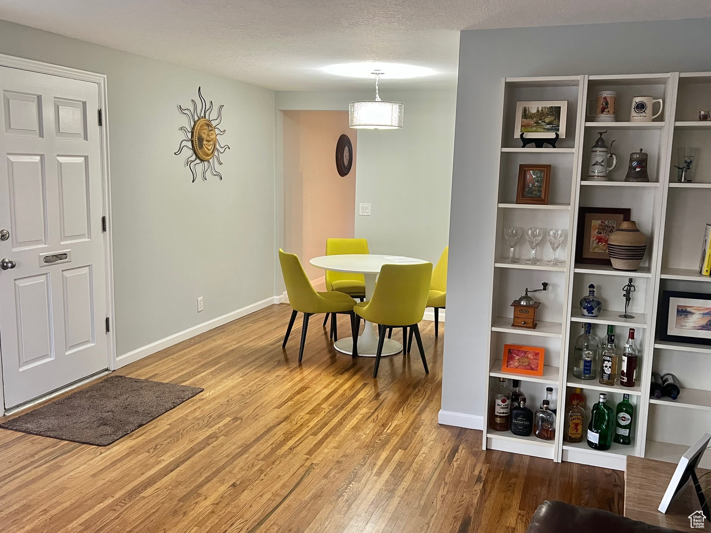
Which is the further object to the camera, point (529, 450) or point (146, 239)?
point (146, 239)

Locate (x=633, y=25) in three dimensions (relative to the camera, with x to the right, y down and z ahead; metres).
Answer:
(1.38, -1.19, 2.93)

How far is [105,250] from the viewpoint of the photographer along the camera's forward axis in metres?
4.20

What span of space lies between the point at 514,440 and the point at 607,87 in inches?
75.0

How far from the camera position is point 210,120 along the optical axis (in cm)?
526

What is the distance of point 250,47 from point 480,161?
178 cm

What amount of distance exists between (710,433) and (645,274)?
95 centimetres

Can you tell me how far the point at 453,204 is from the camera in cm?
337

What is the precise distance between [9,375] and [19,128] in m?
1.47

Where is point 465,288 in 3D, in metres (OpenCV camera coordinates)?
(0.63, 0.13, 3.40)

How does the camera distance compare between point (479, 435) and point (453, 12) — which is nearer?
point (453, 12)

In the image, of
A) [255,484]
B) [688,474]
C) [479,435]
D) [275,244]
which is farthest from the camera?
[275,244]

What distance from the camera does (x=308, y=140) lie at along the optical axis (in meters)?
7.02

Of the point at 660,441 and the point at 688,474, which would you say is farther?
the point at 660,441

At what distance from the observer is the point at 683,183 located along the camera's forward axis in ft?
9.05

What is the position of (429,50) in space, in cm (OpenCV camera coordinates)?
(48, -140, 384)

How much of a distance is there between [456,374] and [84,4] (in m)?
2.81

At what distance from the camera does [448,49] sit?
3801 millimetres

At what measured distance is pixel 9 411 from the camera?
3547mm

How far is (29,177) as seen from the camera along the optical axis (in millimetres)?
3564

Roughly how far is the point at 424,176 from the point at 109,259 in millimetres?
3114

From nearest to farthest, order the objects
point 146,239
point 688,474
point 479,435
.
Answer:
point 688,474 → point 479,435 → point 146,239

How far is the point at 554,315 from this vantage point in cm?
326
